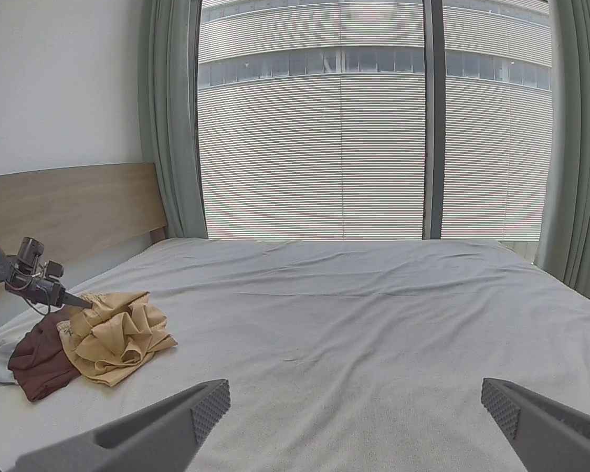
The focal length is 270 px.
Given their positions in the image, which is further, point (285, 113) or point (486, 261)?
point (285, 113)

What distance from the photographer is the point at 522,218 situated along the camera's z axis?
122.8 centimetres

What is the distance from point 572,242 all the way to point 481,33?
1.338 metres

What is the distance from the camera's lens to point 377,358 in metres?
0.509

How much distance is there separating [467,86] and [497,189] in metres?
0.604

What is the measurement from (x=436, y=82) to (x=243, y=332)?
4.776 ft

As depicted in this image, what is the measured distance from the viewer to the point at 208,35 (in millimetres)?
1536

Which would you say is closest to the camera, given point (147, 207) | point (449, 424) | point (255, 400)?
point (449, 424)

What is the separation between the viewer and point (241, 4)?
1450 mm

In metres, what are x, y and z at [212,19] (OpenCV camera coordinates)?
(-0.596, -1.392, 1.507)

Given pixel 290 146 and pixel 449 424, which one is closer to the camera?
pixel 449 424

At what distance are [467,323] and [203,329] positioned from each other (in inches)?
27.00

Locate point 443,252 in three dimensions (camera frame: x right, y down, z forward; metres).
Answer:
(0.674, 0.075, 1.115)

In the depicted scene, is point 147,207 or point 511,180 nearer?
point 511,180

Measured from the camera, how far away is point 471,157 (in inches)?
49.22

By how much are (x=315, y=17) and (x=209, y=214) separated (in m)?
1.375

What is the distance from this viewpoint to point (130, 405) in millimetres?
441

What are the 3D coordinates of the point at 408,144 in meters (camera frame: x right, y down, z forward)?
(0.634, -0.537, 1.423)

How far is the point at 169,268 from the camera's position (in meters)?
1.165

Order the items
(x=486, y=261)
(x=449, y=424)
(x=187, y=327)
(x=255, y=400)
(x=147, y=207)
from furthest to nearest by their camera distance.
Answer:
(x=147, y=207), (x=486, y=261), (x=187, y=327), (x=255, y=400), (x=449, y=424)

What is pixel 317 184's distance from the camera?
1579 mm

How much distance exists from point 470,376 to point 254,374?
42.4 cm

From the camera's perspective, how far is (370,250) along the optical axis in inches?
48.73
